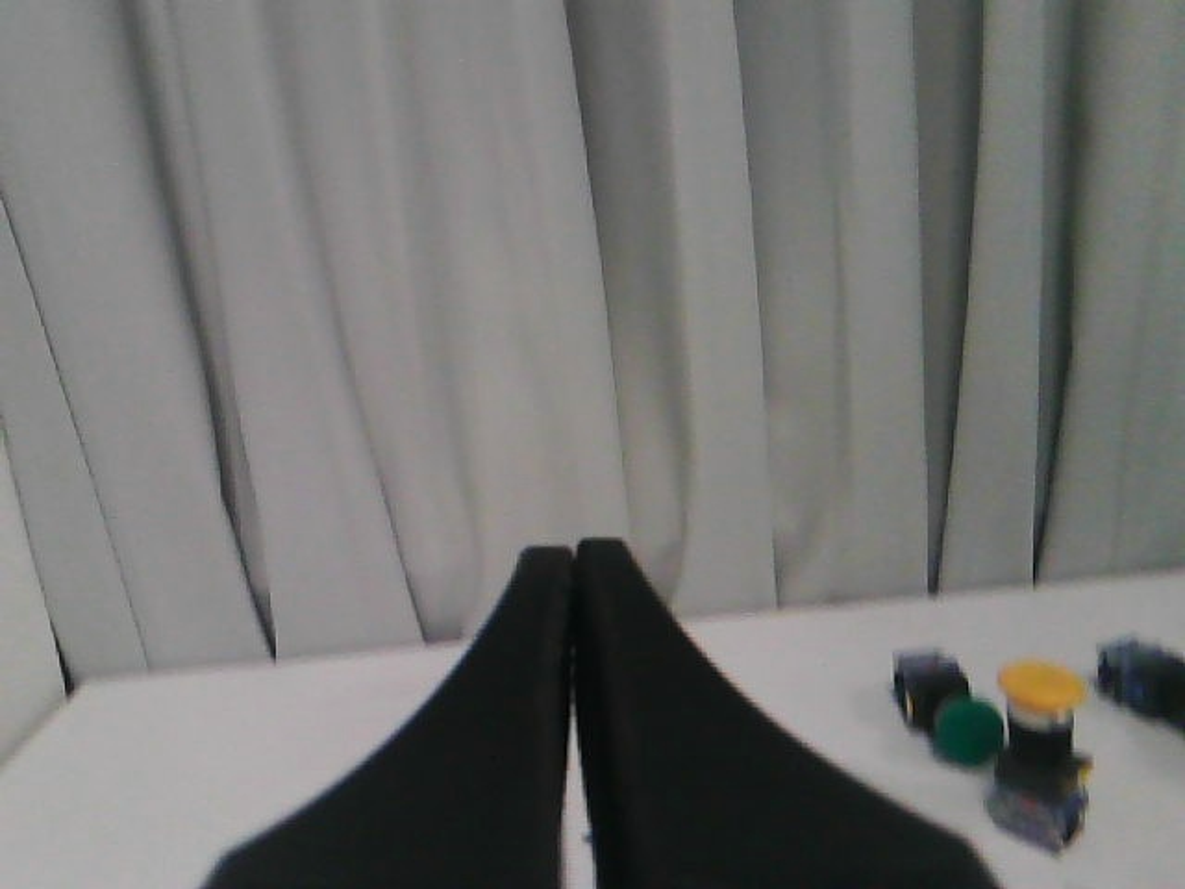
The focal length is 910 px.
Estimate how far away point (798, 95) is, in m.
0.601
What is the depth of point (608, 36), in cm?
59.2
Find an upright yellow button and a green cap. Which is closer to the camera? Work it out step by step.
Upright yellow button: pixel (1041, 691), depth ≈ 43.1 cm
Green cap: pixel (967, 732), depth ≈ 49.2 cm
Compare the depths: 43.1 < 49.2
Answer: upright yellow button
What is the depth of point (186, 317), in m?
0.628
